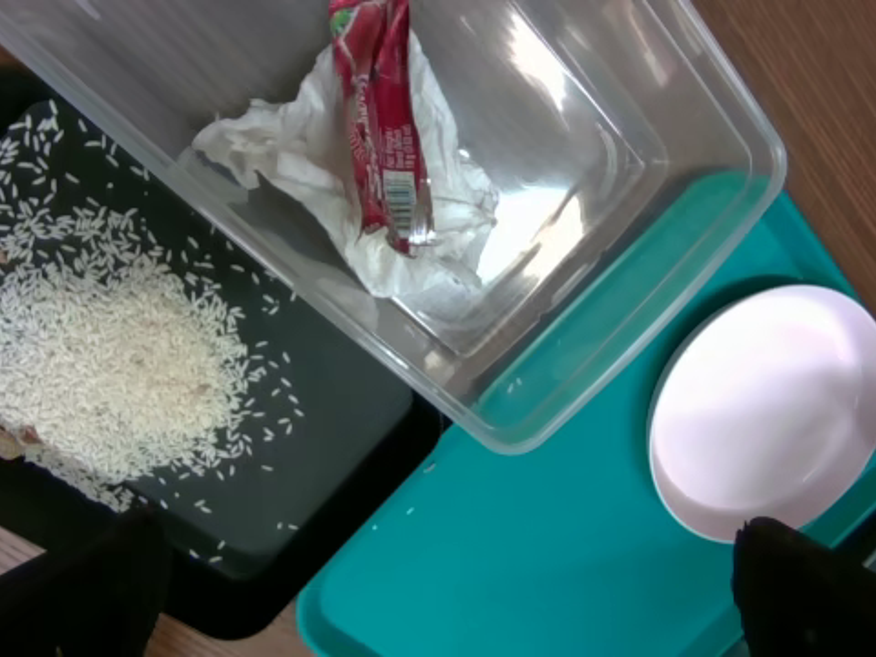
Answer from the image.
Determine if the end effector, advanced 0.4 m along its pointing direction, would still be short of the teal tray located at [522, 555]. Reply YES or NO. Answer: NO
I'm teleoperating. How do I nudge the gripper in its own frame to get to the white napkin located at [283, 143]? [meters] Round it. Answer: 0.08 m to the left / 0.03 m up / 0.20 m forward
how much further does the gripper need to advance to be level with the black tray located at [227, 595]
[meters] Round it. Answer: roughly 0.18 m
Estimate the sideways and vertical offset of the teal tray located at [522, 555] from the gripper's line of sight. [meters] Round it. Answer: 0.05 m to the right / 0.25 m down
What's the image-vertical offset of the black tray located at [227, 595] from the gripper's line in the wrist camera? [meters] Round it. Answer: 0.23 m down
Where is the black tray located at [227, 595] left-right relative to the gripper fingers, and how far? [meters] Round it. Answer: 0.14 m to the left
